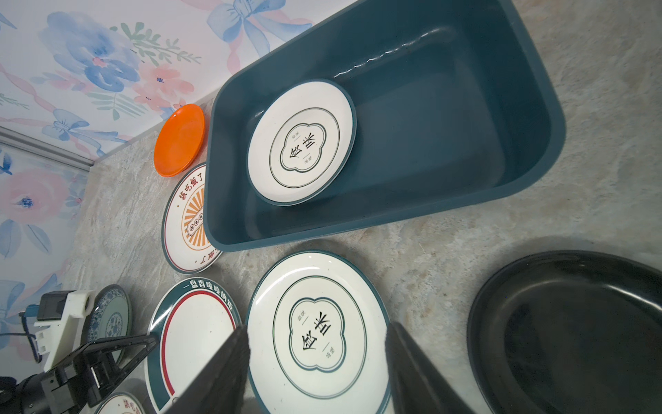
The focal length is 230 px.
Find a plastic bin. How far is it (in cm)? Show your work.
Location: (447, 126)
Edge pixels: (207, 147), (547, 74)
Apparent size = sqrt((547 - 207)^2 + (147 - 74)^2) = 348 px
True size: about 36.3 cm
Distance from the camera = focal length * true size / apparent size = 230 * 36.3 / 348 = 24.0 cm
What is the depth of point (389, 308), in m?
0.246
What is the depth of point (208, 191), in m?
0.304
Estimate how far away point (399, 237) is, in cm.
25.8
